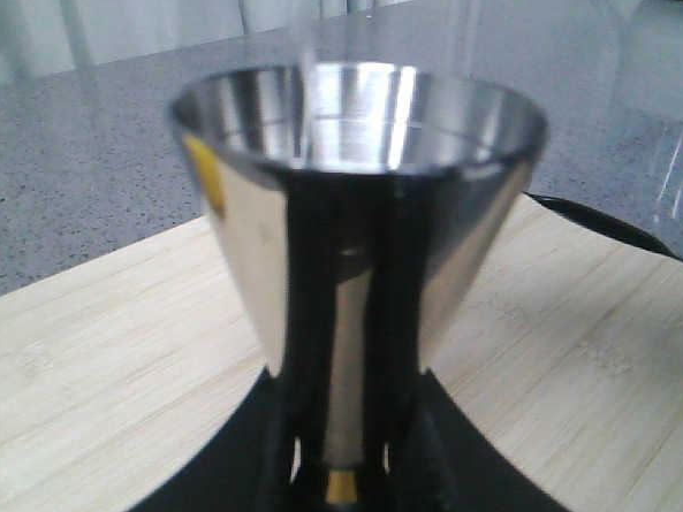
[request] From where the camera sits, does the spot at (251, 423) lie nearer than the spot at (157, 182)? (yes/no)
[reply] Yes
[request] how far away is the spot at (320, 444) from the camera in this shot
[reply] About 0.081 meters
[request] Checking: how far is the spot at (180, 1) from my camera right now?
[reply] About 0.572 meters
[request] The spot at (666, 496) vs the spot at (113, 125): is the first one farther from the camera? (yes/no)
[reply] No
